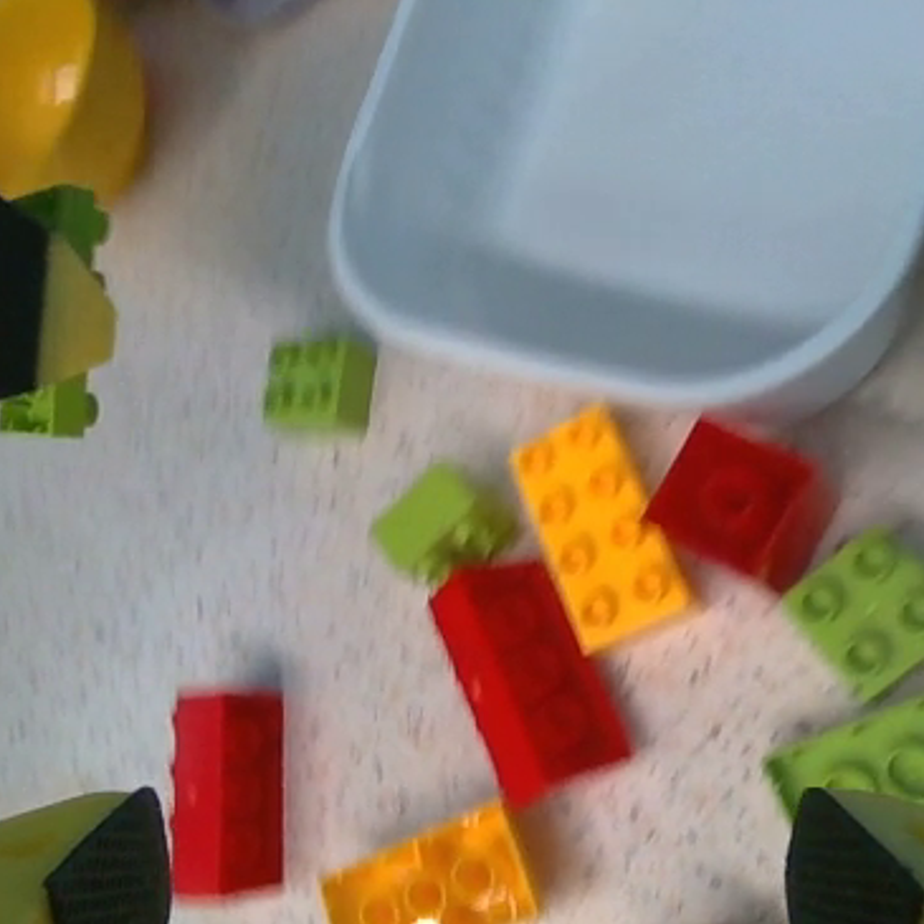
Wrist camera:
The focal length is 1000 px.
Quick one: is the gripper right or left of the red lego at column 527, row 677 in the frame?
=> left
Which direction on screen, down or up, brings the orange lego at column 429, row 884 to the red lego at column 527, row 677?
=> up
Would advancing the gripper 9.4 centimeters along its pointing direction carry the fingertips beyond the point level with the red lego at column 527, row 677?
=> no
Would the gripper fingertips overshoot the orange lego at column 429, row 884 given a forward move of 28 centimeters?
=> yes
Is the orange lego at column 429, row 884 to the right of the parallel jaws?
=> no
